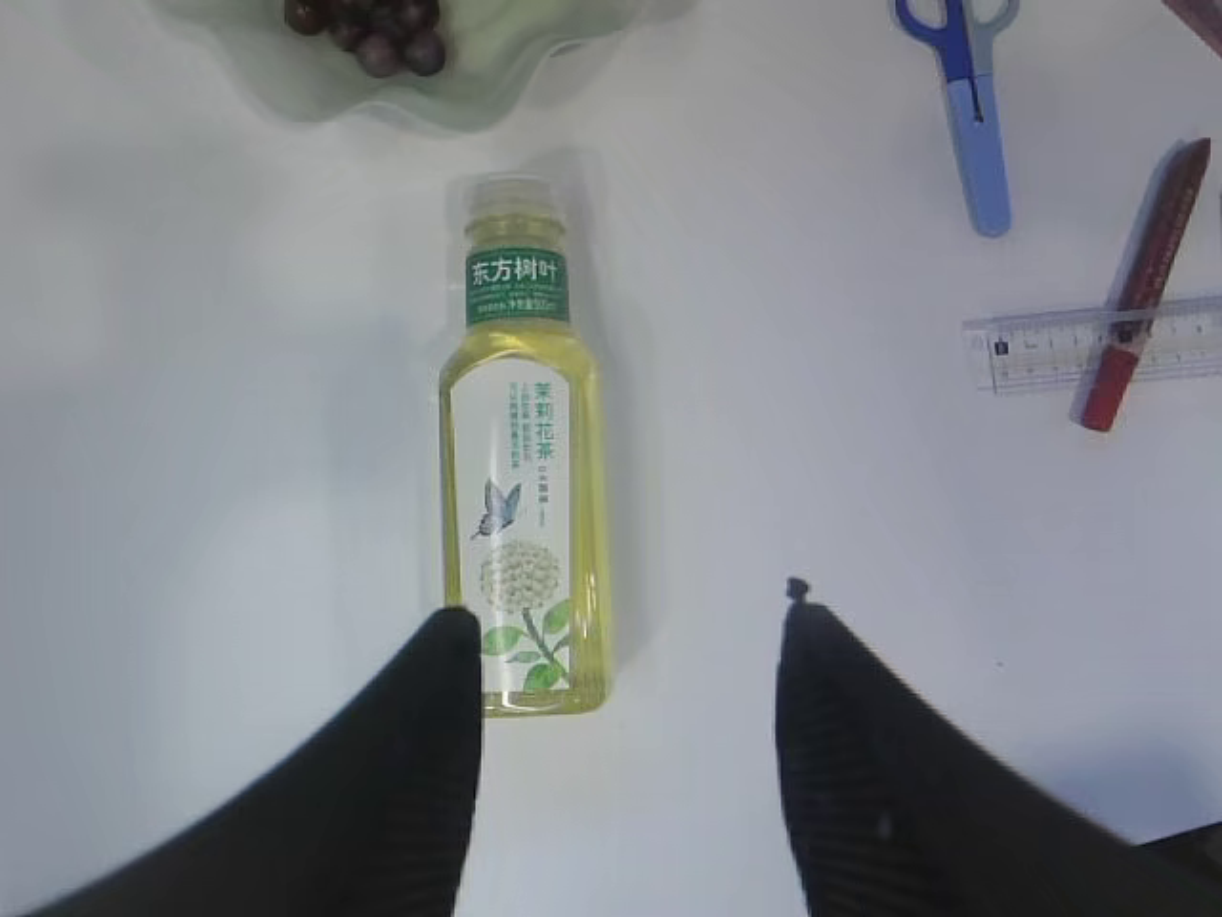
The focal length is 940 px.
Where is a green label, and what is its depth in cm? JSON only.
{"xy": [510, 281], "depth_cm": 35.9}
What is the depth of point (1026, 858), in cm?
6.7
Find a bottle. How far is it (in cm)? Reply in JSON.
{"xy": [524, 511], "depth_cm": 33.8}
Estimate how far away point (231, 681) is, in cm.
39.8
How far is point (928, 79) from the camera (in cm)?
41.3
